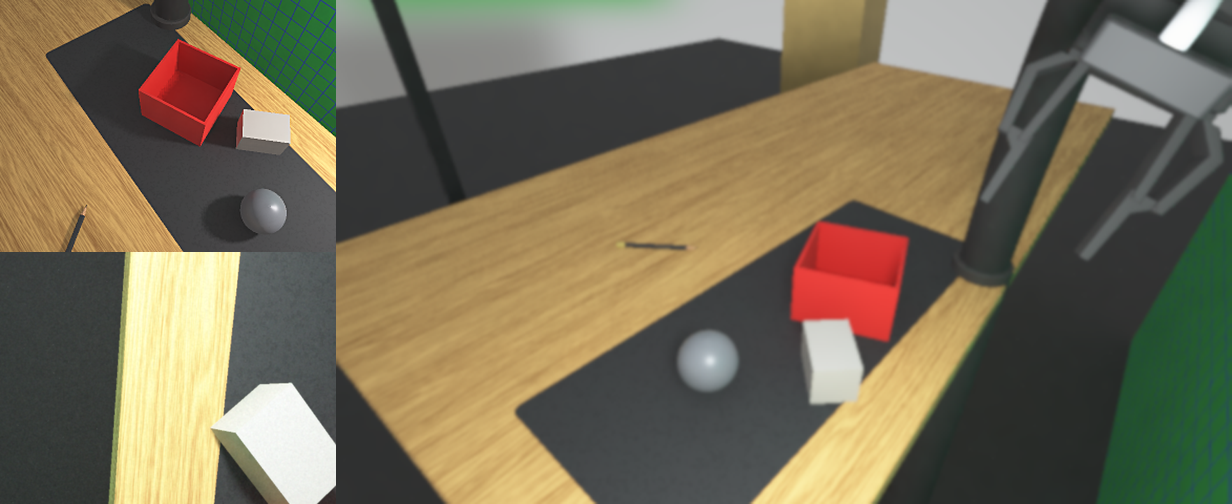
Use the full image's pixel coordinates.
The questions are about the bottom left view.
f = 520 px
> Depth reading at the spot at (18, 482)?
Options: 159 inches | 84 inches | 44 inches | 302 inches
44 inches
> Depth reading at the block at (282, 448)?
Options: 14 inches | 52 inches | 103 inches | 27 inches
14 inches
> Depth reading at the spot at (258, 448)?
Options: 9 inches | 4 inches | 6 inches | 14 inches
14 inches
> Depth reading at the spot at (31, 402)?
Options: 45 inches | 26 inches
45 inches
